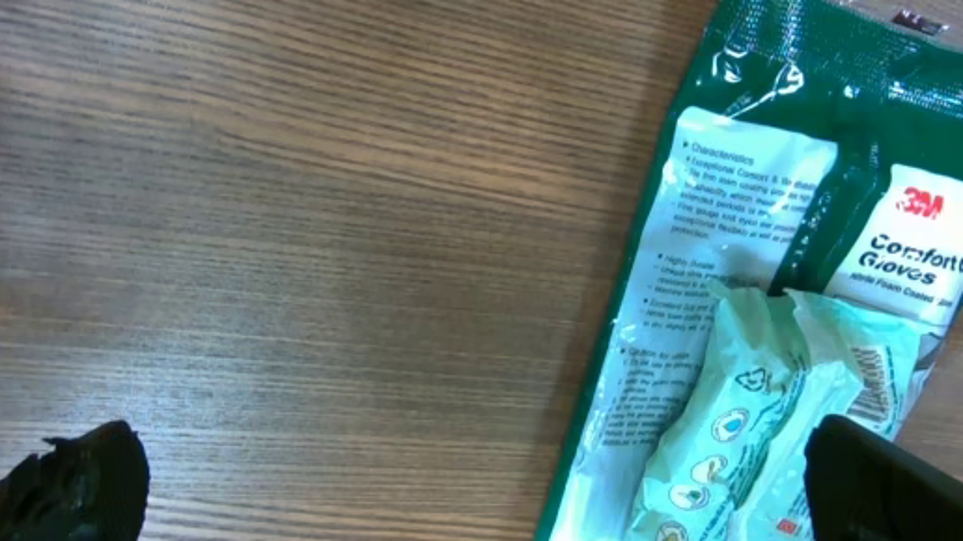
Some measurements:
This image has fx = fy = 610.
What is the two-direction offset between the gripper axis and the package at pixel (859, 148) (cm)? About 11.4 cm right and 1.6 cm up.
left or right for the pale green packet For the pale green packet, it's right.
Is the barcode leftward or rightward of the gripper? The answer is right.
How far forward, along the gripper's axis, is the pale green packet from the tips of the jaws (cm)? 7.7 cm or so.
